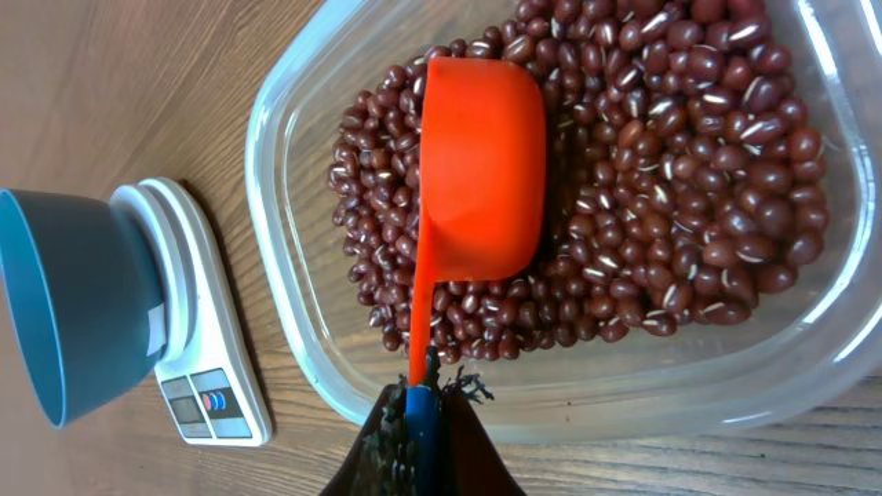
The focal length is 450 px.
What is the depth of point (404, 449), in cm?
6.6
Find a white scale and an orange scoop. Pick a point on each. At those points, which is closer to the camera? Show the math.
White scale: pixel (203, 371), depth ≈ 33.6 cm
Orange scoop: pixel (483, 143), depth ≈ 10.3 cm
Compare the depths: 10.3 < 33.6
Answer: orange scoop
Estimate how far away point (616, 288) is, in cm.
11.2
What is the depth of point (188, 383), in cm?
36.0
